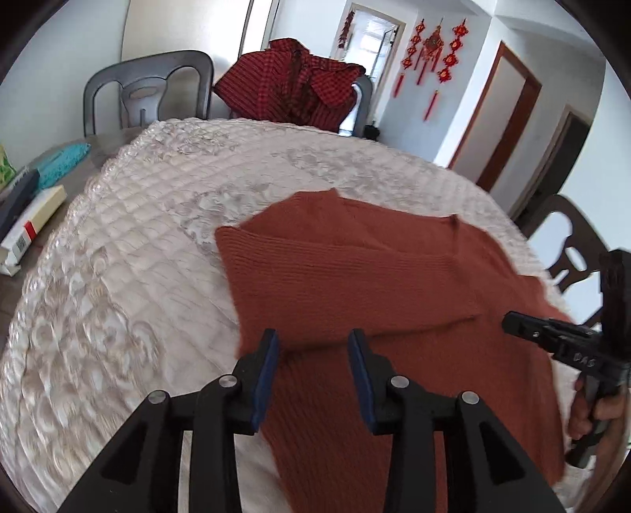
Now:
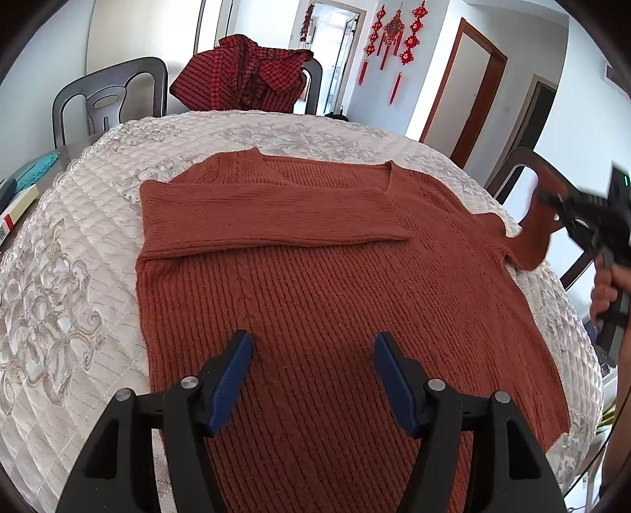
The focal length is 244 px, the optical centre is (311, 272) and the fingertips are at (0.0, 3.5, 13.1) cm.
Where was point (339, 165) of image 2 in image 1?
[414, 219]
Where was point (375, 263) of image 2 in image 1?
[459, 347]
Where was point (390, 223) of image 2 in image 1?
[467, 298]
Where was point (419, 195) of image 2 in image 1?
[481, 258]
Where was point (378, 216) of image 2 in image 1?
[457, 289]
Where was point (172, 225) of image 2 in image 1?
[273, 300]
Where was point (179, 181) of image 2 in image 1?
[262, 230]
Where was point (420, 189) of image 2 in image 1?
[482, 250]
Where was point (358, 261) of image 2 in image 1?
[448, 346]
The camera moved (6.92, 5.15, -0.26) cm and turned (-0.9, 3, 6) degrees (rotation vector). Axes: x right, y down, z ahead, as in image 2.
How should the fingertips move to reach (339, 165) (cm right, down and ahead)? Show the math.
Match in image 1: (414, 219)
Lens distortion: too large to triangulate
Estimated depth ≈ 28.6 cm
Right of the camera ≈ 3.6 cm
Down from the camera ≈ -13.5 cm
From the fingertips = (right, down, depth) − fingertips = (3.6, -13.5, 28.6) − (0.0, 3.5, 13.1) = (3.6, -17.0, 15.5) cm
Between the fingers? no
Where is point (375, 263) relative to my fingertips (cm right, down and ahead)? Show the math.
Match in image 1: (459, 347)
Lens distortion: too large to triangulate
Estimated depth ≈ 17.2 cm
Right of the camera = (x − centre x) × depth / focal length = (375 − 311) × 17.2 / 244 = 4.5 cm
Down from the camera = (y − centre y) × depth / focal length = (263 − 272) × 17.2 / 244 = -0.6 cm
From the fingertips = (right, down, depth) − fingertips = (4.5, -0.6, 17.2) − (0.0, 3.5, 13.1) = (4.5, -4.1, 4.1) cm
Between the fingers? no
